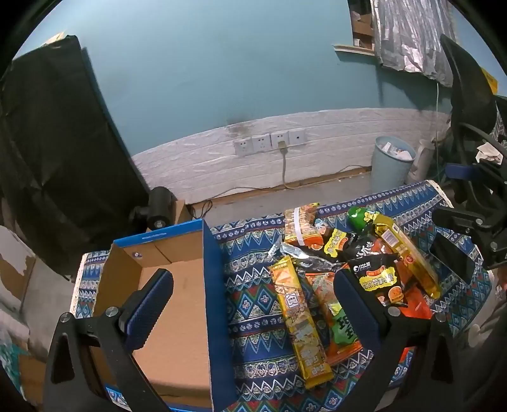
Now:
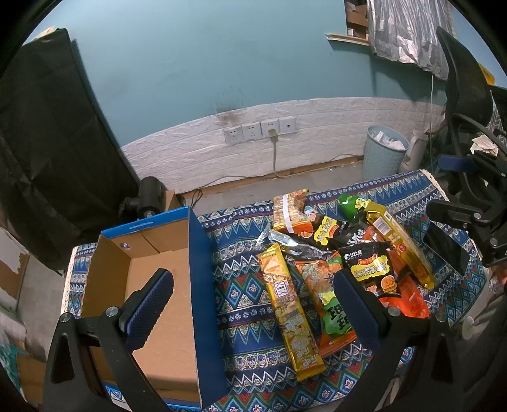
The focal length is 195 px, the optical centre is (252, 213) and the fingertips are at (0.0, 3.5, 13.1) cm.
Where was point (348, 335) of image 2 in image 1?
[356, 344]
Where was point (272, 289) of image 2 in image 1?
[283, 300]
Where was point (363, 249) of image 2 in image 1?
[371, 261]
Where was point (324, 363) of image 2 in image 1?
[332, 372]
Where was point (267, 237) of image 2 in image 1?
[278, 249]
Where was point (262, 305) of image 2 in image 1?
[273, 315]
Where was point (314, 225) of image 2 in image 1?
[324, 238]
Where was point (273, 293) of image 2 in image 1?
[284, 304]
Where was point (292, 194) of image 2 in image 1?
[304, 207]
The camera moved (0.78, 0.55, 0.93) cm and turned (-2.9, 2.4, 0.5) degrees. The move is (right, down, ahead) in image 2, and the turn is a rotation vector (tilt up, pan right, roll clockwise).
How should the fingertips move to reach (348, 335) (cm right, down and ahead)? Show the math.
Match in image 1: (356, 344)
Lens distortion: too large to triangulate
Estimated depth ≈ 21.7 cm
Right of the camera ≈ 14.0 cm
Down from the camera ≈ 17.7 cm
From the fingertips = (right, down, depth) − fingertips = (14.0, 17.7, 21.7) − (0.0, 3.5, 13.1) = (14.0, 14.2, 8.6) cm
Between the fingers? no
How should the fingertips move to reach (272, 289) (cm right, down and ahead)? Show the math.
Match in image 1: (283, 300)
Lens distortion: small
Without the rotation = (283, 300) rotated by (2.9, -2.4, -0.5) degrees = (275, 288)
Parallax in x = 275 − 272 = 3 px, too small to triangulate
Estimated depth ≈ 28.1 cm
Right of the camera ≈ 3.1 cm
Down from the camera ≈ 11.5 cm
From the fingertips = (right, down, depth) − fingertips = (3.1, 11.5, 28.1) − (0.0, 3.5, 13.1) = (3.1, 8.0, 15.0) cm
Between the fingers? no
